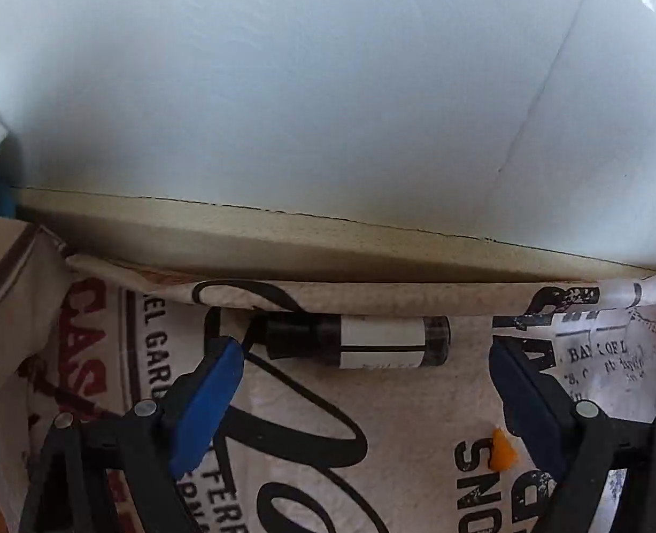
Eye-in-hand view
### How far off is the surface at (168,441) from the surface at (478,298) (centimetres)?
The distance is about 10.9 cm.

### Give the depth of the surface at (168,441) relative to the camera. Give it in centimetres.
Depth: 6.8 cm.

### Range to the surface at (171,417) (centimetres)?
Roughly 7.3 cm from the viewpoint.

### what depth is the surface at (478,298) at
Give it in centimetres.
It's roughly 10.9 cm from the lens.

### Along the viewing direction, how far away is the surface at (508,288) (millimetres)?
That's 108 mm.

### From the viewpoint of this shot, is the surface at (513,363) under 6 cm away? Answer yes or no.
no

